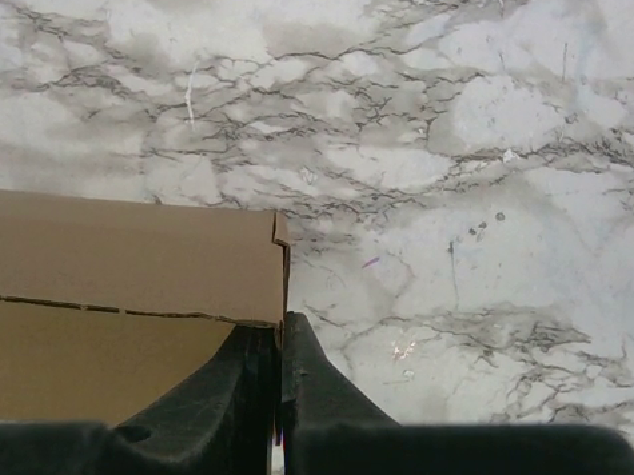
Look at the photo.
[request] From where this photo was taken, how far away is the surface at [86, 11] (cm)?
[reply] 32.9 cm.
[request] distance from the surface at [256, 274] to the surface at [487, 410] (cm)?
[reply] 25.3 cm.
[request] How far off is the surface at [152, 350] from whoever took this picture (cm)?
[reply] 16.4 cm.
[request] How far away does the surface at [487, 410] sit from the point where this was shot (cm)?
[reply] 37.5 cm.
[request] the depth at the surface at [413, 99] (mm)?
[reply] 348 mm.
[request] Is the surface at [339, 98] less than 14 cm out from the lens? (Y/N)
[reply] N.
